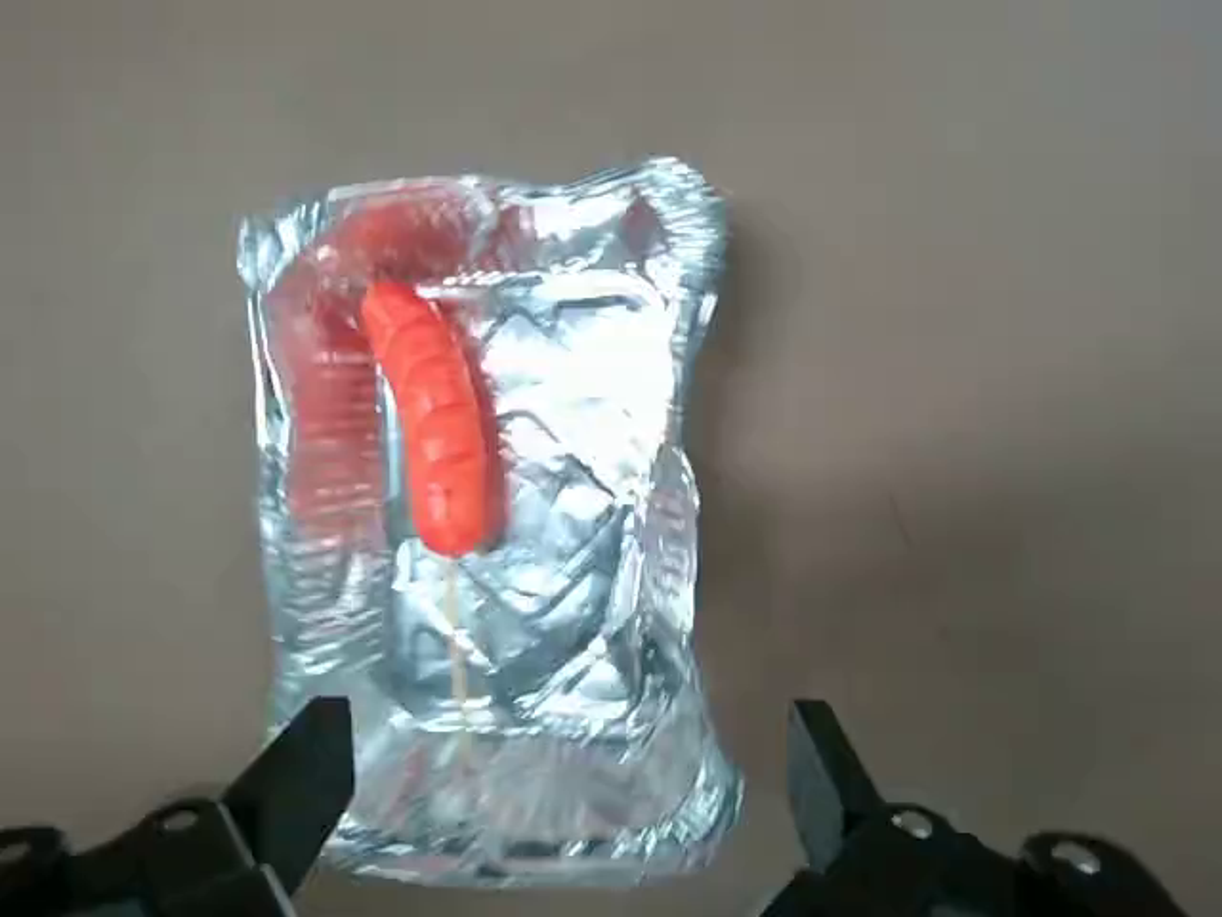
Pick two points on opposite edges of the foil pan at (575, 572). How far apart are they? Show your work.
Actual size ≈ 14.4 cm
Edges: (263, 551), (697, 517)
Size in the image = sqrt((697 - 263)^2 + (551 - 517)^2) = 435 px
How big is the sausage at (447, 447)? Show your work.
Actual size ≈ 9.7 cm
Edges: (406, 286), (473, 548)
Size in the image = sqrt((473 - 406)^2 + (548 - 286)^2) = 270 px
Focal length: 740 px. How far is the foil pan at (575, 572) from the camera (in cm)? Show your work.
Distance from the camera = focal length * actual size / size in the image = 740 * 14.4 / 435 = 24.5 cm
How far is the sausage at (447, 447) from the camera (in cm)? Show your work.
Distance from the camera = focal length * actual size / size in the image = 740 * 9.7 / 270 = 26.6 cm
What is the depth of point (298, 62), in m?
0.274
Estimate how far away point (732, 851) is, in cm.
28.7
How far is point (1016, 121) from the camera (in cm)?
25.8
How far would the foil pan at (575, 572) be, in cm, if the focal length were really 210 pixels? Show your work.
Distance from the camera = focal length * actual size / size in the image = 210 * 14.4 / 435 = 7.0 cm
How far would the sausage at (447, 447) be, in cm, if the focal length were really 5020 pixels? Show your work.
Distance from the camera = focal length * actual size / size in the image = 5020 * 9.7 / 270 = 180.3 cm
